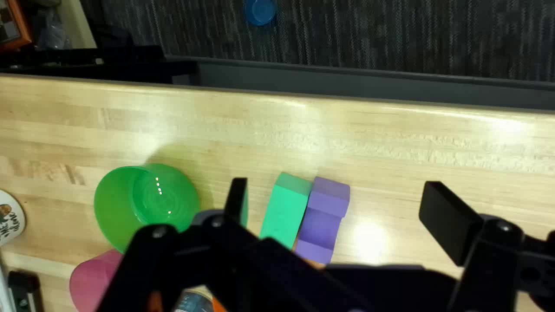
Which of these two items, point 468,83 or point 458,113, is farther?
point 468,83

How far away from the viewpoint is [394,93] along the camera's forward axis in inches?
47.83

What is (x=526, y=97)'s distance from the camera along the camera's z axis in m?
1.109

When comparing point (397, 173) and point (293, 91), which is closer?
point (397, 173)

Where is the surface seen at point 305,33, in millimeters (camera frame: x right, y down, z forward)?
(108, -472, 1225)

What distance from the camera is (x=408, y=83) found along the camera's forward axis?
1.193 meters

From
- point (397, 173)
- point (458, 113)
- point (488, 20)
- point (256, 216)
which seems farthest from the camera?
point (488, 20)

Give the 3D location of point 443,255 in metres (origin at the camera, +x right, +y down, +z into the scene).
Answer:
(0.172, 0.103, 0.331)

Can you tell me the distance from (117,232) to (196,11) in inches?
45.58

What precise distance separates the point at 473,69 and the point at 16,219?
1.326 meters

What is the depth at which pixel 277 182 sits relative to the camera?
1.039ft

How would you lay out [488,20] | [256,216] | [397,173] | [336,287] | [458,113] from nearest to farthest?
[336,287] < [458,113] < [397,173] < [256,216] < [488,20]

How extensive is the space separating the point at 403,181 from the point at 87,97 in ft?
1.222

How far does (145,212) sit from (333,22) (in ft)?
3.428

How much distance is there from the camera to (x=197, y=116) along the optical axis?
0.354 meters

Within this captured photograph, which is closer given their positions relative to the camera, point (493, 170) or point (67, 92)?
point (493, 170)

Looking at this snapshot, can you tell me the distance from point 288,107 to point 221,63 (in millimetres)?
1092

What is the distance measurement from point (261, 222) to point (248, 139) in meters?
0.100

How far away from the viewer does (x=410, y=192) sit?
318 millimetres

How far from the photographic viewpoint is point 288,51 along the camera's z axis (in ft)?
4.136

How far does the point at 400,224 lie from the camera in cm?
33.1

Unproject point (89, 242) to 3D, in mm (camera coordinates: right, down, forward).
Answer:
(-265, 122, 450)

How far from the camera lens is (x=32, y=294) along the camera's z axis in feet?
1.598
